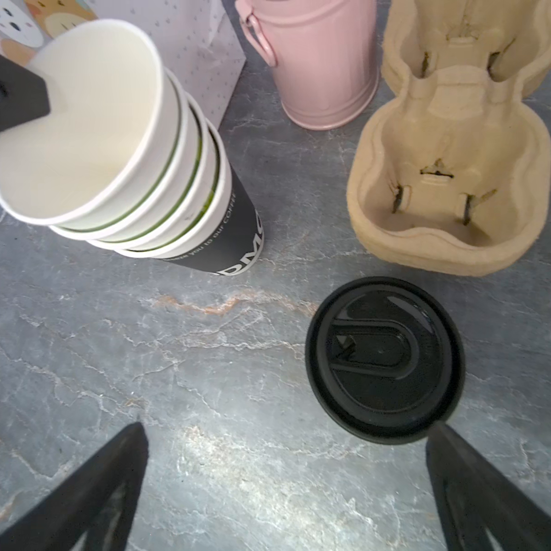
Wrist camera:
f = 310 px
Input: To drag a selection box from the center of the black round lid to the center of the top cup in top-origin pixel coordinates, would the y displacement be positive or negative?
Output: negative
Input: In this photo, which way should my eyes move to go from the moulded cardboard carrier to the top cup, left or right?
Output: left
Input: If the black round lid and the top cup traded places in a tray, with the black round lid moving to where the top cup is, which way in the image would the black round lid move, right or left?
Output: left
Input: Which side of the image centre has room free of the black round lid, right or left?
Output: left
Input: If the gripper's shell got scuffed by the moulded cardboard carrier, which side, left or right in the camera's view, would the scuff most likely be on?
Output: right
